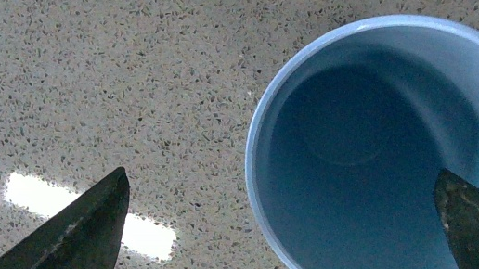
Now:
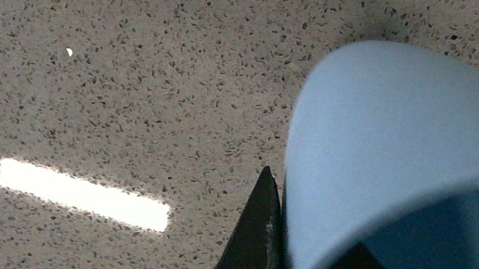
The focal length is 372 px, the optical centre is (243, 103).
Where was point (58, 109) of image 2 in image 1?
[174, 124]
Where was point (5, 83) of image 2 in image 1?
[127, 97]
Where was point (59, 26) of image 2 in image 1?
[186, 48]
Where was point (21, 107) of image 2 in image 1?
[140, 119]
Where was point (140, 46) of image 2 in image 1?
[260, 72]
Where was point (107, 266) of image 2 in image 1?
out of view
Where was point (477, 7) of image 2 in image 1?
out of view
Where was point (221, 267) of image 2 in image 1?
on the gripper
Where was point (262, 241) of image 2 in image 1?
on the gripper
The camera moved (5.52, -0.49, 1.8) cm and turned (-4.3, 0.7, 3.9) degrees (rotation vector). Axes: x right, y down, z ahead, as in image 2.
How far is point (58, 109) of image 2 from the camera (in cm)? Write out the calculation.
Match in image 1: (174, 124)
Lens distortion: small
With the camera's turn undone = (174, 124) rotated by (4.3, -0.7, -3.9) degrees = (170, 101)
Parallax in x = 170 − 58 = 112 px
Pixels from centre = 170 − 243 = -73 px
Depth = (focal length × move right − pixels from centre × move ahead) ÷ parallax = (372 × 5.52 − (-73) × 1.8) ÷ 112 = (2053.44 − (-131.4)) ÷ 112 = 2184.84 ÷ 112 = 19.5 cm
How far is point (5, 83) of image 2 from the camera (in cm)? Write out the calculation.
Match in image 1: (127, 97)
Lens distortion: small
With the camera's turn undone = (127, 97) rotated by (4.3, -0.7, -3.9) degrees = (121, 77)
Parallax in x = 121 − 5 = 116 px
Pixels from centre = 121 − 243 = -122 px
Depth = (focal length × move right − pixels from centre × move ahead) ÷ parallax = (372 × 5.52 − (-122) × 1.8) ÷ 116 = (2053.44 − (-219.6)) ÷ 116 = 2273.04 ÷ 116 = 19.6 cm
